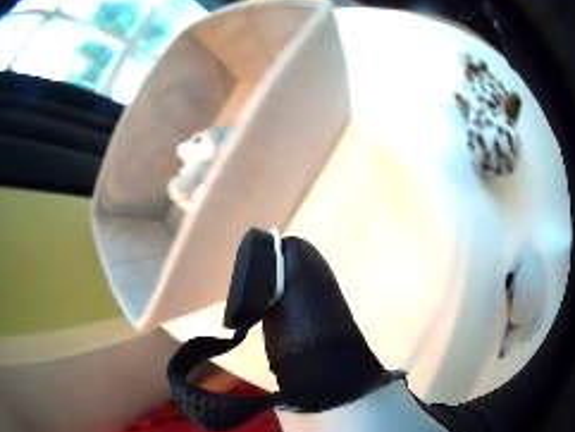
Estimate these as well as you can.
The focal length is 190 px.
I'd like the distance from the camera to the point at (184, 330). 30.4 cm or so.
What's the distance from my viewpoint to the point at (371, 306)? About 22.9 cm from the camera.
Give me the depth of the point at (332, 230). The camera is 25.2 cm from the point at (332, 230).
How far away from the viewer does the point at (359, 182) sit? Maybe 24.7 cm.
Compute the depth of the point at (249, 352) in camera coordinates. 26.5 cm.
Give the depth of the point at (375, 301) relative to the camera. About 22.9 cm.
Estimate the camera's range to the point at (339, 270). Roughly 24.5 cm from the viewpoint.
